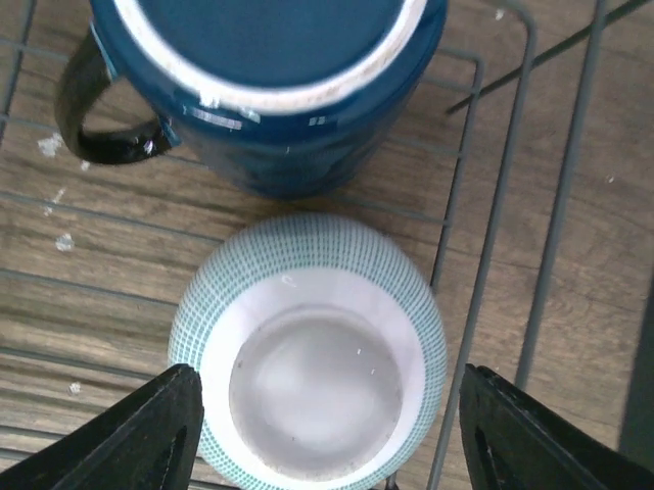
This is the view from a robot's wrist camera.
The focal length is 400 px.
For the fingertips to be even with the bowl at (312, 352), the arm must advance 15 millimeters.
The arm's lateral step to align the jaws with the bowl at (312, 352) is 5 millimeters left.
